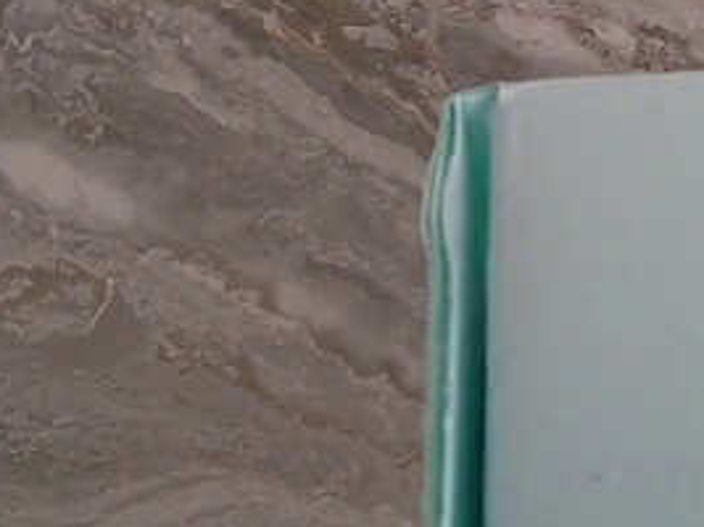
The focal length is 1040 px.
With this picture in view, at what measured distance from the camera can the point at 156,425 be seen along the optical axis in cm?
20.7

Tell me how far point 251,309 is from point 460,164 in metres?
0.163

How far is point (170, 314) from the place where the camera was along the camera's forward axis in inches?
8.60

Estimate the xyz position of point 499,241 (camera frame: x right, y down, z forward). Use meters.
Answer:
(0.009, -0.001, 0.062)

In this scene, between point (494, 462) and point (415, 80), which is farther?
point (415, 80)

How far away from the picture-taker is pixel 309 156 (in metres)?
0.252

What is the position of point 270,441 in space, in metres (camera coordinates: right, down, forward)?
(-0.016, 0.036, 0.215)

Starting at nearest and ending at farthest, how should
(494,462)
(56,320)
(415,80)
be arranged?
(494,462) < (56,320) < (415,80)

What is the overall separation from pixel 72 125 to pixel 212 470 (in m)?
0.079

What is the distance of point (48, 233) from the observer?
0.215 m

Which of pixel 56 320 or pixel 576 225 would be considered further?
pixel 56 320

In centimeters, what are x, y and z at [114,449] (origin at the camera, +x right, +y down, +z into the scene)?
(-4.4, 3.5, 20.2)

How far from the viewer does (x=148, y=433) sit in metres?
0.206

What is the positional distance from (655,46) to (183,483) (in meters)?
0.219

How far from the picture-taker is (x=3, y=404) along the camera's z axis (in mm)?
197

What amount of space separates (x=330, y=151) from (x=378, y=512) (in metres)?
0.088

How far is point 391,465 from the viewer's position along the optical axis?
8.86 inches

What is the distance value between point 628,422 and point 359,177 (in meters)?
0.204

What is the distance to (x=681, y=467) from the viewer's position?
0.052 meters

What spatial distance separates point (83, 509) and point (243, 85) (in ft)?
0.351

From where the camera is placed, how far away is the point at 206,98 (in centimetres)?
24.6

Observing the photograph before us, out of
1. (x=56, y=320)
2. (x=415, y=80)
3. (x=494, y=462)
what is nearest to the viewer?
(x=494, y=462)
